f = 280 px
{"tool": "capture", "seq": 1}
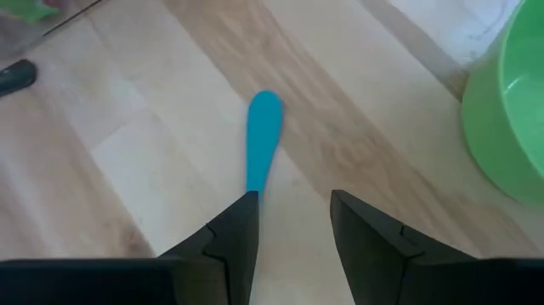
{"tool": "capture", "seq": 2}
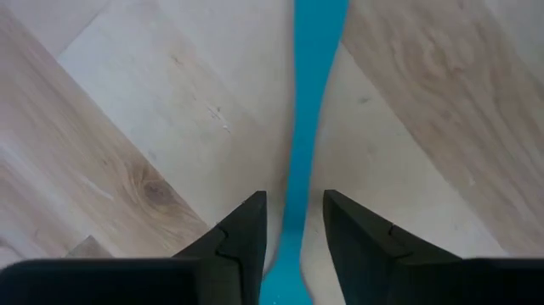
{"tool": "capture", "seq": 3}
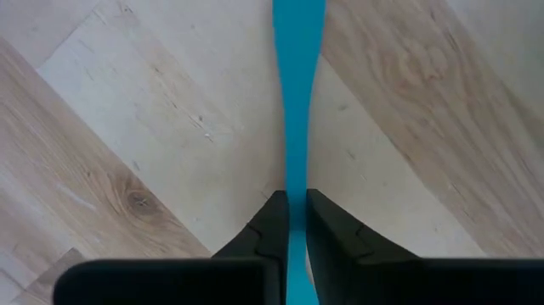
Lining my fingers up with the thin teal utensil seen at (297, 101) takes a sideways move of 0.1 centimeters left.
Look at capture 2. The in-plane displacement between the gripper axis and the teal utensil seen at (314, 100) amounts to 0.5 centimeters right and 3.9 centimeters up.
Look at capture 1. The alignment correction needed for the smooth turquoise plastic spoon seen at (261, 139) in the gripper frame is 1.7 centimeters left and 1.2 centimeters up.
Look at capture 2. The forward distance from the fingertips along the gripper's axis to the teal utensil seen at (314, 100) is 0.9 centimeters.
